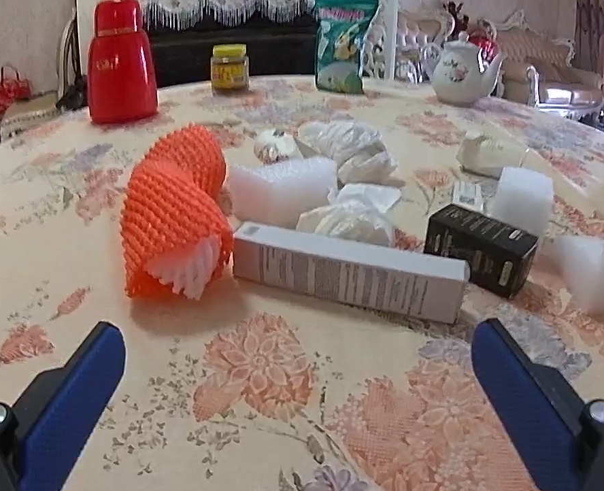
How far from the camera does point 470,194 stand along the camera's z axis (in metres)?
0.404

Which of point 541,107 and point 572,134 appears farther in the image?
point 541,107

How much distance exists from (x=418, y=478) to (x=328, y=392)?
0.225 ft

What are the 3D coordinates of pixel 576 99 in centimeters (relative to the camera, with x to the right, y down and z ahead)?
(300.6, -151.7, 365.7)

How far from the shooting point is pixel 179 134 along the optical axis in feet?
1.337

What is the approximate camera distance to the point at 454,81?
823 mm

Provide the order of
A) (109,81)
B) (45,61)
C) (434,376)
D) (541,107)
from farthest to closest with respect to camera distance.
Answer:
(541,107), (45,61), (109,81), (434,376)

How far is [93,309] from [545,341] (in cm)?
30.6

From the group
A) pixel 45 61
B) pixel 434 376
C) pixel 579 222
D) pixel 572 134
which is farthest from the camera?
pixel 45 61

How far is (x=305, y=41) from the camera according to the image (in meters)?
2.522

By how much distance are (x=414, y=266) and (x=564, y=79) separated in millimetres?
5250

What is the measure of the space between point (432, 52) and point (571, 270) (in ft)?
11.441

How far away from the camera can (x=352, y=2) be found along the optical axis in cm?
82.6

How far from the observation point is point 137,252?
0.257 meters

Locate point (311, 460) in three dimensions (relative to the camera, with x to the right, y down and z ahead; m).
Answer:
(0.005, 0.101, 0.179)

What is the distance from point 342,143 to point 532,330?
0.270 m

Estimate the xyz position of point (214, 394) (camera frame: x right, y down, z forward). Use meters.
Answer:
(-0.046, 0.080, 0.212)

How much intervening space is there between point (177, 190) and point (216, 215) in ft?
0.114

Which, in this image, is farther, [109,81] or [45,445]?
[109,81]

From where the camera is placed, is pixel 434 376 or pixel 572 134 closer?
pixel 434 376

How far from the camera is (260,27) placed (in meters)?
2.443

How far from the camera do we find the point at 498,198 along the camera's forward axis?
1.050ft

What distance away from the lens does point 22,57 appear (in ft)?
9.755
